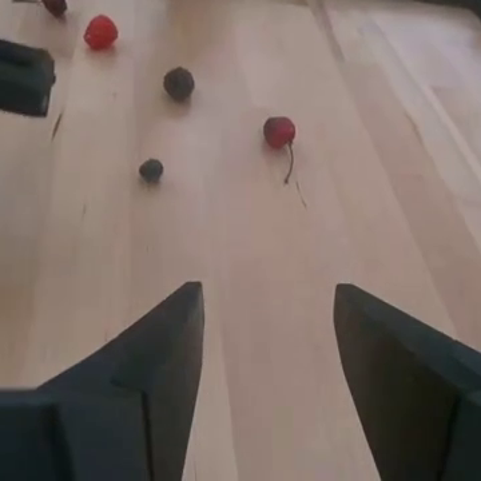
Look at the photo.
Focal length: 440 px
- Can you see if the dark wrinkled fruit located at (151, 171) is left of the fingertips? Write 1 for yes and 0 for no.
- 1
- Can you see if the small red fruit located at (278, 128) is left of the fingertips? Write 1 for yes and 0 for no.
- 0
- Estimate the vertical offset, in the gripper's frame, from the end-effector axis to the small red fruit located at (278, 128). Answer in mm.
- The gripper should go 20 millimetres up.
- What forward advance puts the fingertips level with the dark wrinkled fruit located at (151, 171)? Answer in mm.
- 179 millimetres along the approach axis.
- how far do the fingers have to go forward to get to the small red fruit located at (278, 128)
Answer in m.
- Estimated 0.227 metres.
